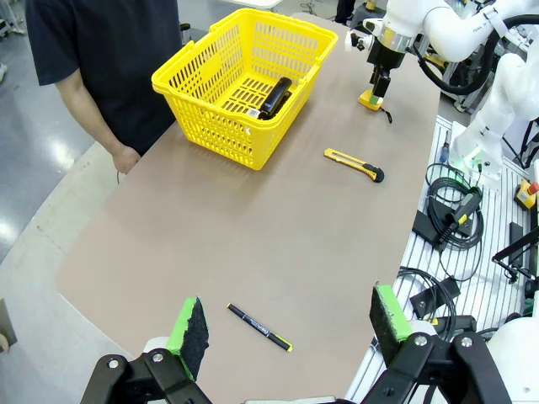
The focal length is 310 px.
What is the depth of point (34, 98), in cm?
197.3
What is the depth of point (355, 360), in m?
0.472
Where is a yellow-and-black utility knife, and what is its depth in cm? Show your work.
Position in the image: (367, 168)
Endpoints: (326, 149), (383, 178)
Size in the image = sqrt((383 - 326)^2 + (178 - 149)^2) = 64 px
Real size ≈ 14.6 cm
Depth = focal length * real size / size in the image = 310 * 14.6 / 64 = 70.7 cm
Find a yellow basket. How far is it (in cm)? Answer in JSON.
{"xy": [221, 76], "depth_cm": 68.5}
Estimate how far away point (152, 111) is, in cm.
74.8
